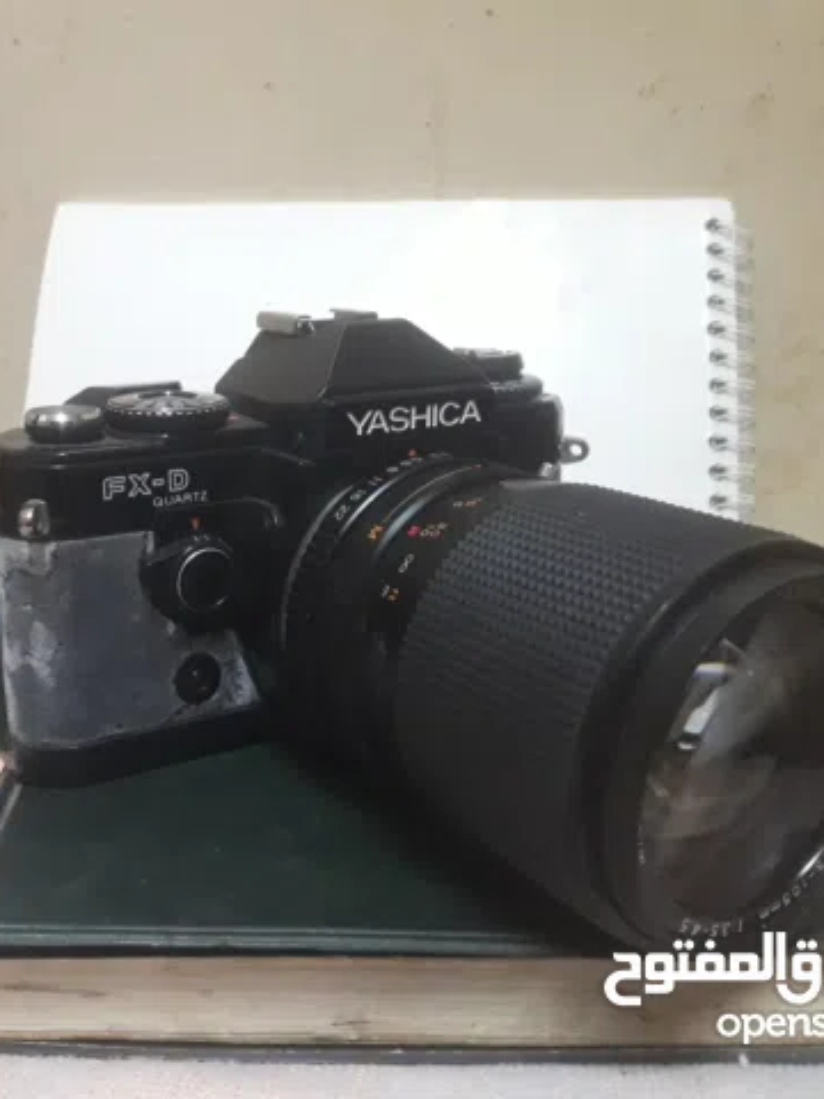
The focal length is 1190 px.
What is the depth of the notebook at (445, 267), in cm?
33.8
